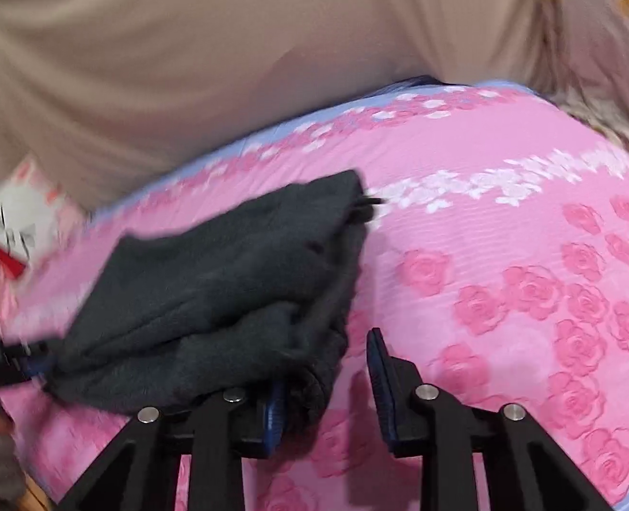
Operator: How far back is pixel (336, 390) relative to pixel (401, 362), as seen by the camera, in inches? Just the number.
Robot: 1.7
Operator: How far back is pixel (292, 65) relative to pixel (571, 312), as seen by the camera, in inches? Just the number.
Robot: 12.6
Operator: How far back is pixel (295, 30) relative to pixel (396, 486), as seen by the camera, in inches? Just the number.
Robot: 11.5
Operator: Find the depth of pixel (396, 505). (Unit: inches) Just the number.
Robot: 3.3
